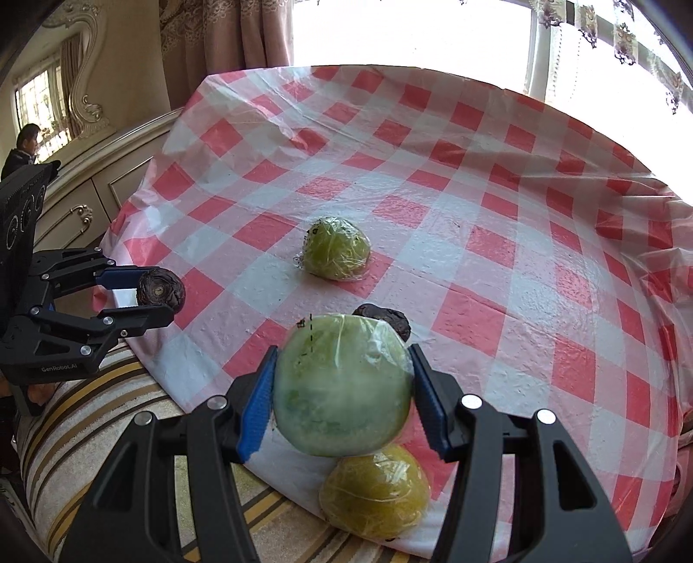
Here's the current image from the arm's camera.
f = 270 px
Point x=494, y=302 or point x=357, y=404: which one is nearer the camera?
Point x=357, y=404 is closer.
Of point x=295, y=198 and point x=293, y=240, which sits deeper in the scene?
Point x=295, y=198 is the farther one.
Need depth of point x=550, y=132 from the camera.
Somewhere near 33.4 centimetres.
